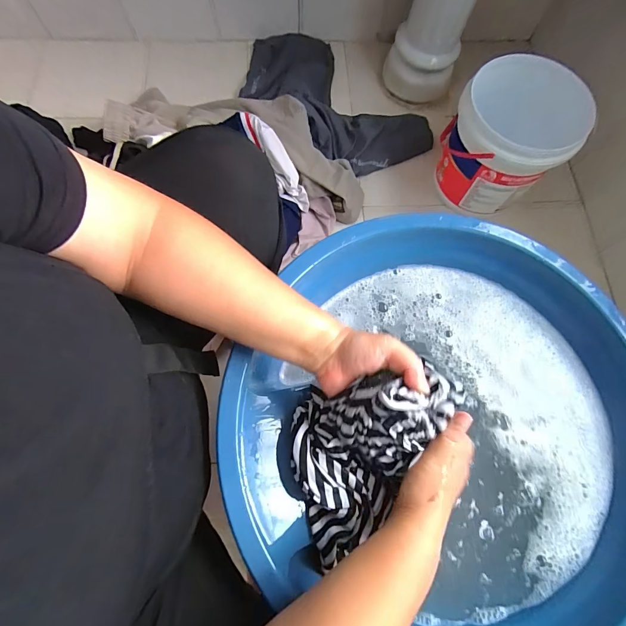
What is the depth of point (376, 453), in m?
0.28
